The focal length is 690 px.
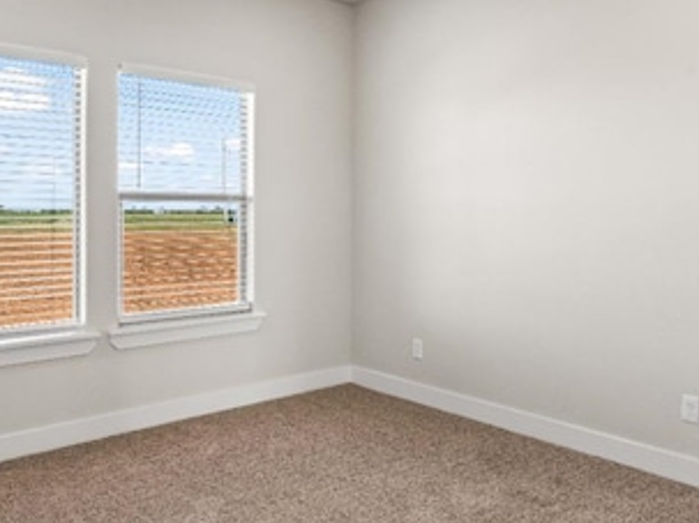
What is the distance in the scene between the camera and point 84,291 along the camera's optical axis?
3891 millimetres

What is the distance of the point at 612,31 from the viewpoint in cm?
352

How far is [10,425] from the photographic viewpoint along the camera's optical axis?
3676 mm

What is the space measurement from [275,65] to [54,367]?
2359mm

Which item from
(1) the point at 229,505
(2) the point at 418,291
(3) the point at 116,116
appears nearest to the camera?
(1) the point at 229,505

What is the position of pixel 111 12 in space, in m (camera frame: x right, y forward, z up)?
(-1.35, 3.89, 1.42)

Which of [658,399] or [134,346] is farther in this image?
[134,346]

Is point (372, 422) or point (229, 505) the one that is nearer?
point (229, 505)

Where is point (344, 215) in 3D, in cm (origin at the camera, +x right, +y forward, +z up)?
(-3, 513, 35)

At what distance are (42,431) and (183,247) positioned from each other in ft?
4.26

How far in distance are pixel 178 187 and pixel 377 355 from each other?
1.86 m

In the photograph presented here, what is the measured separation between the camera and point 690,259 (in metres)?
3.29

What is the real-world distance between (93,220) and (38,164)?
1.35 ft

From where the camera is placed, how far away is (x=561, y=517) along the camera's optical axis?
2965 mm

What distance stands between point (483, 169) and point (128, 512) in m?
2.71

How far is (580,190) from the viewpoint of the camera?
12.2 ft

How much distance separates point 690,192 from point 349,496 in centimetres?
216

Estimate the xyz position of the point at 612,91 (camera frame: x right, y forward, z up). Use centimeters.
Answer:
(138, 355, 90)

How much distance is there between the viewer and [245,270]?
464 cm

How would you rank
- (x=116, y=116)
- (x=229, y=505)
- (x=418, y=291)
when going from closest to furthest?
(x=229, y=505) → (x=116, y=116) → (x=418, y=291)

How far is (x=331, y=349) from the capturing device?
5.11 meters

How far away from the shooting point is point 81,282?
389cm

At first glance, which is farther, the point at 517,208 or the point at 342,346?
the point at 342,346
